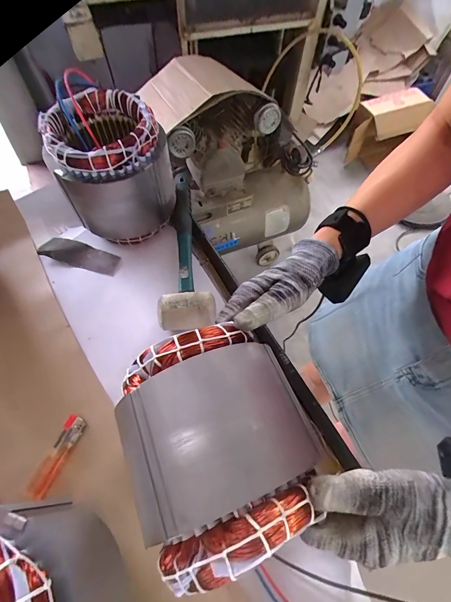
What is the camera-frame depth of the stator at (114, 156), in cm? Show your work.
Edges: (63, 73), (161, 229)
Real size across the line of sight ≈ 26.8 cm
Size in pixels = √((161 − 63)² + (229 − 73)²) = 184 px
Focal length ≈ 300 px
Depth = focal length × real size / size in pixels = 300 × 26.8 / 184 = 43.7 cm
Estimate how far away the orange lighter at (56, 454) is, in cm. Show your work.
Edges: (81, 417), (32, 499)
Real size across the line of sight ≈ 10.3 cm
Size in pixels = √((81 − 32)² + (499 − 417)²) = 96 px
Depth = focal length × real size / size in pixels = 300 × 10.3 / 96 = 32.2 cm
